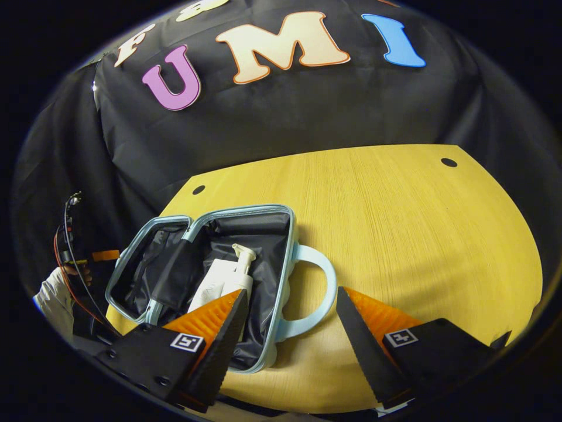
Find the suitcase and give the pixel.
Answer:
(278,264)

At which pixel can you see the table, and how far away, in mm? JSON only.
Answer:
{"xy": [413, 234], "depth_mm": 280}

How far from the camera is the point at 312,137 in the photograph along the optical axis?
23.11 inches

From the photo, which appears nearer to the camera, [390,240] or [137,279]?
[390,240]

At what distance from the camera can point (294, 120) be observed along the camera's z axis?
0.547 meters

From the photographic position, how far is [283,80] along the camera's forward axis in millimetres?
439

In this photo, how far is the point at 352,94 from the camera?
0.442 meters

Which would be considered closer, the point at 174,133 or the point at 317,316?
the point at 317,316

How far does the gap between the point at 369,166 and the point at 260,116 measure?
39.2 centimetres

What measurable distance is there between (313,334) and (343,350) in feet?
0.179

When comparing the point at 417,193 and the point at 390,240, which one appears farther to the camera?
the point at 417,193

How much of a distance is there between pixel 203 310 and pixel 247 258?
232mm

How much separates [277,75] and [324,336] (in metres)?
0.715

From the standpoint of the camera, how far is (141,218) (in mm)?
782

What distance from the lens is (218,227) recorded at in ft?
1.295

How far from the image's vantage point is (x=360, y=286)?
249 mm

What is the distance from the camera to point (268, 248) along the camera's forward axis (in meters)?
0.354

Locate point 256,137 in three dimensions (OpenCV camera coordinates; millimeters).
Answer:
(-88, -294, 611)

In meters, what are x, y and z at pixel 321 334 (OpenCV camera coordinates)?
(0.056, 0.203, 0.209)
